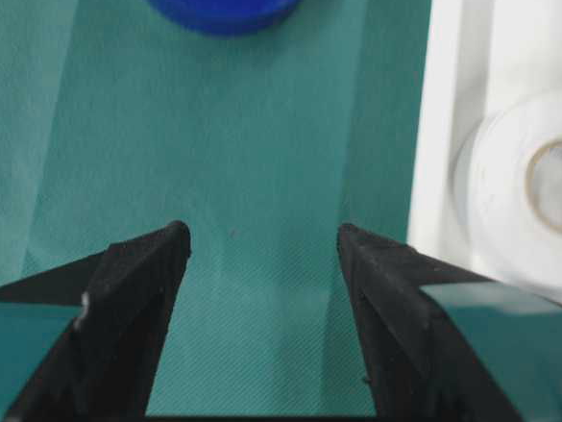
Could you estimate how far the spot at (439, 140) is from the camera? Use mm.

201mm

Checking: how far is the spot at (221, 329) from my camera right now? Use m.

0.224m

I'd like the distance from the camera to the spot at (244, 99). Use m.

0.235m

